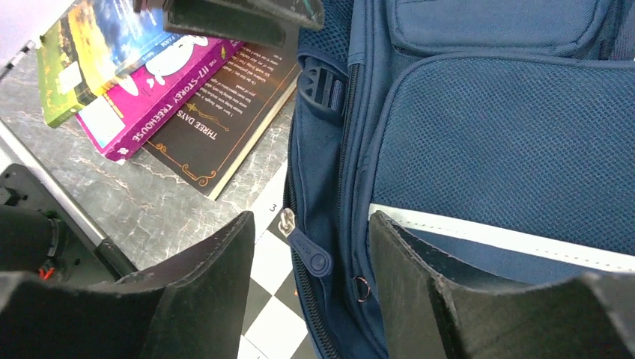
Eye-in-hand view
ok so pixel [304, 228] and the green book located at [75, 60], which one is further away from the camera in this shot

The green book located at [75, 60].

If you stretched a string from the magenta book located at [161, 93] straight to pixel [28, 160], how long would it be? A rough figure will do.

Around 194 millimeters.

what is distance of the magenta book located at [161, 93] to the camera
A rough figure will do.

Around 285 millimeters.

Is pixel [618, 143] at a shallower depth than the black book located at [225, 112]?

Yes.

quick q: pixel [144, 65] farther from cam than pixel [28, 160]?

No.

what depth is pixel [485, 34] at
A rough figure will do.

Around 185 millimeters.

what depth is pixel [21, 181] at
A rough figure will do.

Around 329 millimeters.

